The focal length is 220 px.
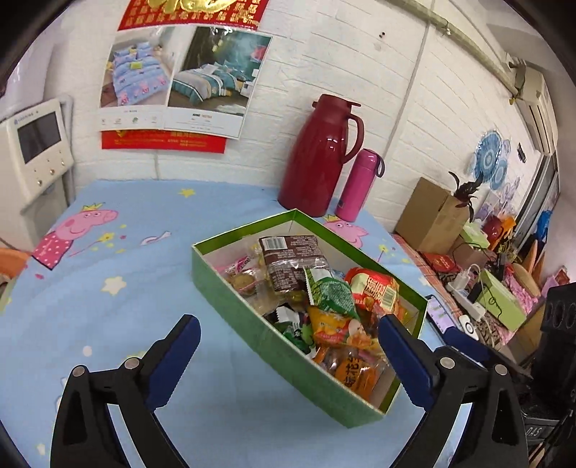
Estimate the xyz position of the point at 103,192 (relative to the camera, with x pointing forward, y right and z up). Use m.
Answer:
(0.401, -0.474, 0.155)

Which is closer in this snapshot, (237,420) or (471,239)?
(237,420)

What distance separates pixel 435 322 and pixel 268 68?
2.175ft

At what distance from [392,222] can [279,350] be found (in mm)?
787

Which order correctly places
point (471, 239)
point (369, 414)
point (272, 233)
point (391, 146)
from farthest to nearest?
point (471, 239) → point (391, 146) → point (272, 233) → point (369, 414)

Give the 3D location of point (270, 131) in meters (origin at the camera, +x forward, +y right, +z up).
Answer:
(0.509, -0.048, 0.311)

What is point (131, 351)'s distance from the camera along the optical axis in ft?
0.614

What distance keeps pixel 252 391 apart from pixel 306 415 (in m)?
0.065

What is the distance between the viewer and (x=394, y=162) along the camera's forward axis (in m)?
0.645

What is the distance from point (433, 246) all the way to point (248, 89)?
2.714ft

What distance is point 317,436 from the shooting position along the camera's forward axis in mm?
174

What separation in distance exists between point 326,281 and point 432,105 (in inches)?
29.40

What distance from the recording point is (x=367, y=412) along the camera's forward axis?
0.153 meters

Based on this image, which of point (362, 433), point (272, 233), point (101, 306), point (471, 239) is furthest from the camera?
point (471, 239)

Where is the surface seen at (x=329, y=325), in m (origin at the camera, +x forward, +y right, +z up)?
(0.217, 0.042, -0.075)

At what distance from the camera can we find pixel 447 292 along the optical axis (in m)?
0.594

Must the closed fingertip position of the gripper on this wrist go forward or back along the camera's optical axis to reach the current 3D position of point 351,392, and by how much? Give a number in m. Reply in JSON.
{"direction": "forward", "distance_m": 0.028}

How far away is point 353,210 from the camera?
0.560 metres

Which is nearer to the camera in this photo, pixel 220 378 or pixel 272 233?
pixel 220 378

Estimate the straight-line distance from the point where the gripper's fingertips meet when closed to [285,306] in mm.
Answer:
139

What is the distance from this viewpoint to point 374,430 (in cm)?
18.4

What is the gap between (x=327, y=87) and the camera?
1.484ft

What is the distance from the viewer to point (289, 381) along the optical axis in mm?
217

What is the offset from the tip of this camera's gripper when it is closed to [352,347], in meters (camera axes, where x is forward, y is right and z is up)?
(0.073, 0.064, -0.061)

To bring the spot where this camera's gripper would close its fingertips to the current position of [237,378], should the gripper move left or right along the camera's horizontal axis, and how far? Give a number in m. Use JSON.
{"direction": "left", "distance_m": 0.055}

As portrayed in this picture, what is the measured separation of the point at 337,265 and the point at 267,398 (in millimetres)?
245
